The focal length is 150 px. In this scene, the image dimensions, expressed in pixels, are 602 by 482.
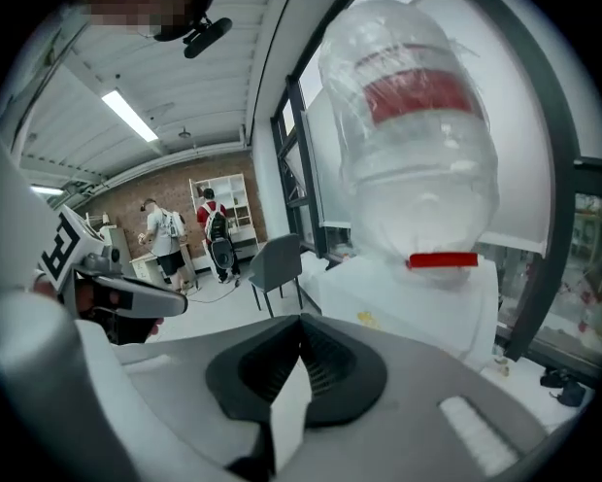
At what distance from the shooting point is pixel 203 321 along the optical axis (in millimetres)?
1346

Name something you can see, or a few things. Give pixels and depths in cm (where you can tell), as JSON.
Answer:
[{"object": "brick wall", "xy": [169, 192], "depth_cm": 243.2}, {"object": "water dispenser", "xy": [417, 305]}]

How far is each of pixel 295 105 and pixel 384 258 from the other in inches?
72.56

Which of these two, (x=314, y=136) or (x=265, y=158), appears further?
(x=265, y=158)

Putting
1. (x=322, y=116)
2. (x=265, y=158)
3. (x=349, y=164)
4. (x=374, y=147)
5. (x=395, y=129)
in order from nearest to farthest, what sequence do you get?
(x=395, y=129) < (x=374, y=147) < (x=349, y=164) < (x=322, y=116) < (x=265, y=158)

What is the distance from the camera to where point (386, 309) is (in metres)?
0.161

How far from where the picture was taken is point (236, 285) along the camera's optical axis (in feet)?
7.072

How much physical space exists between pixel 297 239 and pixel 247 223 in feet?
7.614

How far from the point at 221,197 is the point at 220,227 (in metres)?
1.106

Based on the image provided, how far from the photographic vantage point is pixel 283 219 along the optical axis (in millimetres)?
2404

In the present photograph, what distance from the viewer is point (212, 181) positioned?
259.8 centimetres

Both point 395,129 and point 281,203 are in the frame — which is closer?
point 395,129

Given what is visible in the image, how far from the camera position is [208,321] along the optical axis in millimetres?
1348

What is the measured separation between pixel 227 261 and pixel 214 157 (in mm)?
2335

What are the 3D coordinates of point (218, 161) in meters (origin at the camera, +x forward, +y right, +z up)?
(2.735, -1.789, 1.738)

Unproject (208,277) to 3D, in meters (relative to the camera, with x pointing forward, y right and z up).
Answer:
(2.632, -1.878, -0.738)

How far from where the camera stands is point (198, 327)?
1248 millimetres

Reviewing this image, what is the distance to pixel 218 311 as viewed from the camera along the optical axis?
152.7 centimetres
